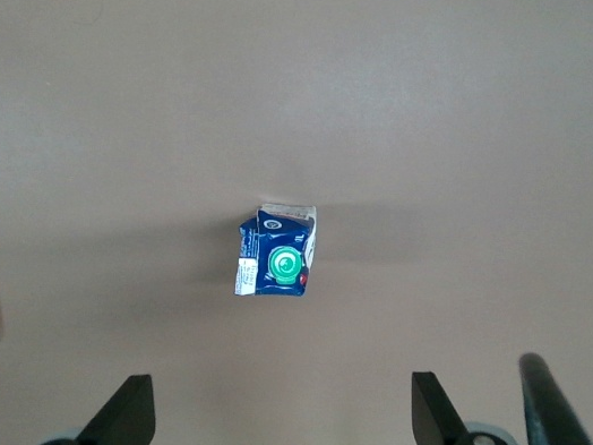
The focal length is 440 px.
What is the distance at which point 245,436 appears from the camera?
2.233 ft

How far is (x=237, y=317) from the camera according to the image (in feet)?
2.12

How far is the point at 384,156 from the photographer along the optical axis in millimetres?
603

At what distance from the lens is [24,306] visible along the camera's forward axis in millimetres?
649

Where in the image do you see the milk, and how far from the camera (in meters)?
(276,253), 0.424 meters

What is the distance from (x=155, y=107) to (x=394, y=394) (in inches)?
21.44

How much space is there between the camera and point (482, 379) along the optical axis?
65.8 centimetres

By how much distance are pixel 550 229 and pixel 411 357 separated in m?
0.28

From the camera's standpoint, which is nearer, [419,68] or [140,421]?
[140,421]

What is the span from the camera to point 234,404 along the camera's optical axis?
26.43 inches

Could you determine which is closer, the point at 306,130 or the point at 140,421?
the point at 140,421

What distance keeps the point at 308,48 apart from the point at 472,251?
1.202ft

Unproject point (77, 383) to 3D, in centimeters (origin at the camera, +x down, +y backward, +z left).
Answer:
(24.3, -66.9, 33.0)

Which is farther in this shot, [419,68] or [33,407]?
[33,407]

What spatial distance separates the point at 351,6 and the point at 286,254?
0.36 metres

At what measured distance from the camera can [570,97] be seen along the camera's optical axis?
58.4cm

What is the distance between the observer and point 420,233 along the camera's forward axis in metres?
0.62

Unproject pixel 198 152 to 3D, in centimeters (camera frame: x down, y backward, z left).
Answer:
(-9.7, -60.7, 13.4)
